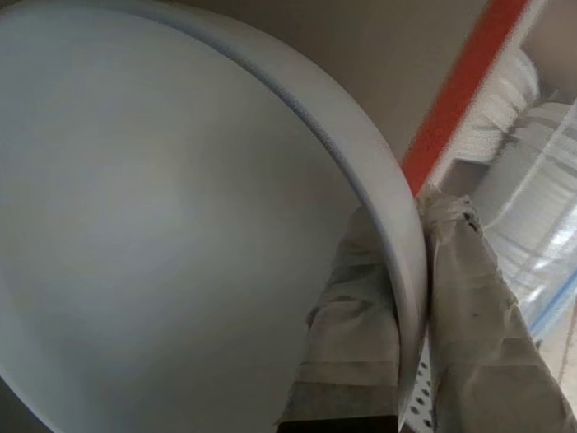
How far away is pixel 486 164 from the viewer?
35.1 centimetres

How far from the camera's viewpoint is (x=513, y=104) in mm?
339

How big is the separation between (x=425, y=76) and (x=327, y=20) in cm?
3.7

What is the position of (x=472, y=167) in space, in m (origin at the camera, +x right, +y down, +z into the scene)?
(0.128, -0.034, 0.355)

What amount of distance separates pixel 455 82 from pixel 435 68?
1.3 cm

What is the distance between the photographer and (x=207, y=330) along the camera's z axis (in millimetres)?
173

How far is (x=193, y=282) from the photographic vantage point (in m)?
0.176

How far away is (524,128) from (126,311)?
0.280 m

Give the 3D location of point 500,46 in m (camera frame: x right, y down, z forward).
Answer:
(0.054, -0.044, 0.131)

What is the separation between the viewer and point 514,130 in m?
0.342

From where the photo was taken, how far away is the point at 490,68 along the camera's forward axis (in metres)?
0.135

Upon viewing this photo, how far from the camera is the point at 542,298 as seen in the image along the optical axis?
32.8cm

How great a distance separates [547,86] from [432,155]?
23.7 cm

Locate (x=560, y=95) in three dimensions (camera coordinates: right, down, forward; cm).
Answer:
(17.8, -7.9, 32.6)

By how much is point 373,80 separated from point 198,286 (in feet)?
0.283

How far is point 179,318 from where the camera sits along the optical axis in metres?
0.174

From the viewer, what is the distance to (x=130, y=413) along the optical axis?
6.50 inches
